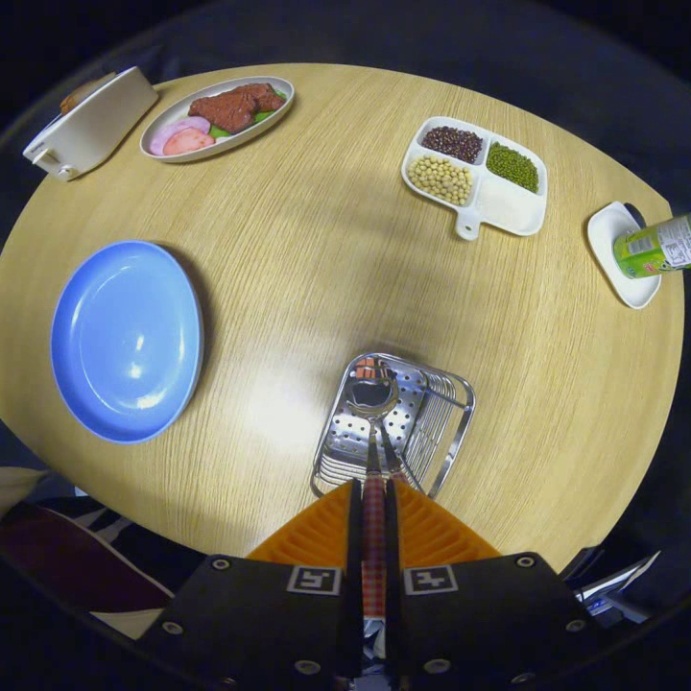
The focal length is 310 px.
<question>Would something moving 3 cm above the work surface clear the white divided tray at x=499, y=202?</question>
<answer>yep</answer>
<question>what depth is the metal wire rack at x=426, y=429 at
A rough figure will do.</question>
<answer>about 26 cm</answer>
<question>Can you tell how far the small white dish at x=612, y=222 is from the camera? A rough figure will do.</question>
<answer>about 28 cm</answer>
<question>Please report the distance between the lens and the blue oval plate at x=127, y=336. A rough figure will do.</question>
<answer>about 24 cm</answer>
